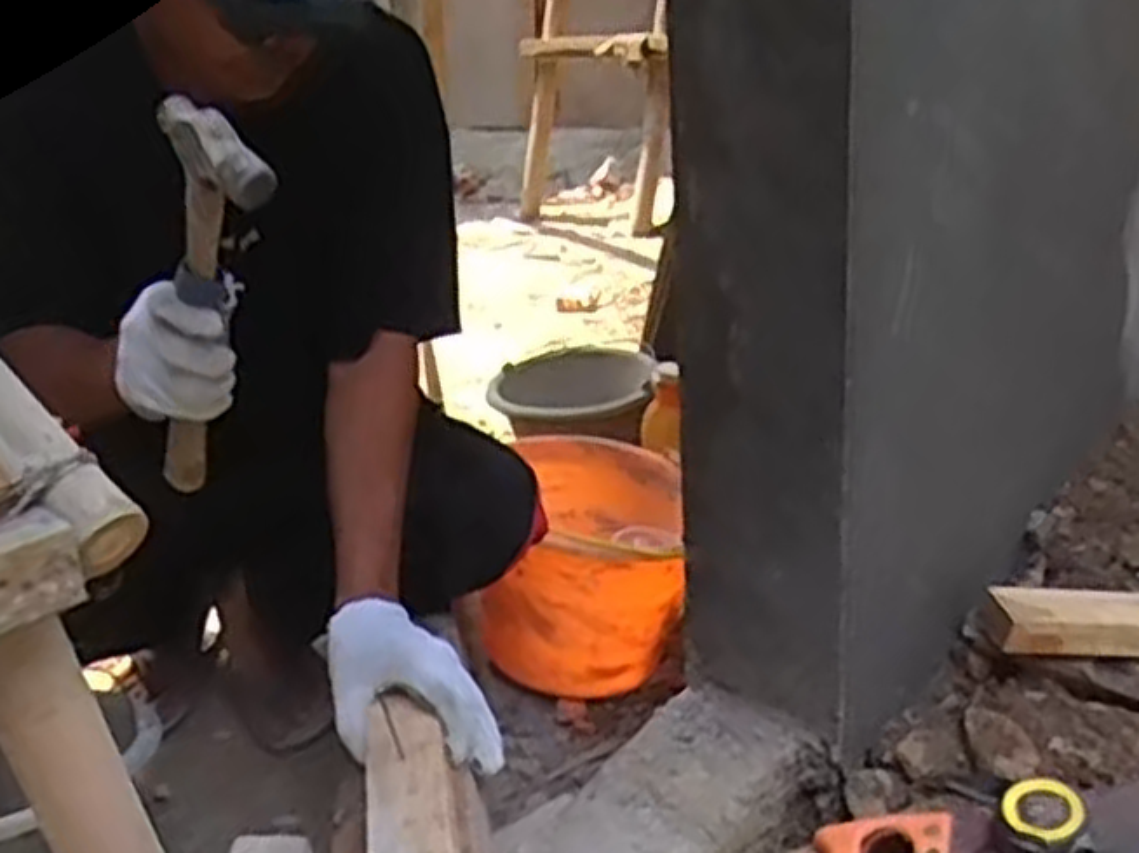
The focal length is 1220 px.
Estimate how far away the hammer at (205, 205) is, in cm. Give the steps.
Edges: (183, 96), (188, 494)
Physical size across the view ≈ 29.2 cm
Size in the image = √((188 − 183)² + (494 − 96)²) = 398 px
Distance = focal length × physical size ÷ size in the image = 1220 × 29.2 ÷ 398 = 89.5 cm
